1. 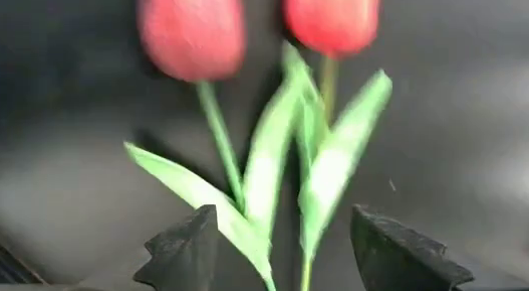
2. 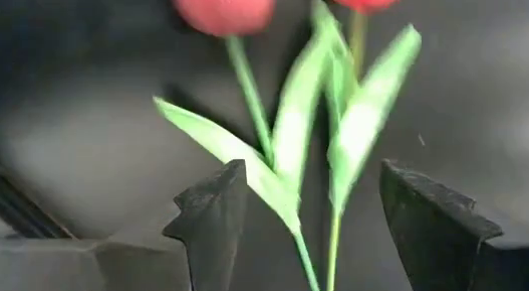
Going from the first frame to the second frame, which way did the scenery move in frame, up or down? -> up
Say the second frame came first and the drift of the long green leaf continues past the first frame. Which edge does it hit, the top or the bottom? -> the bottom
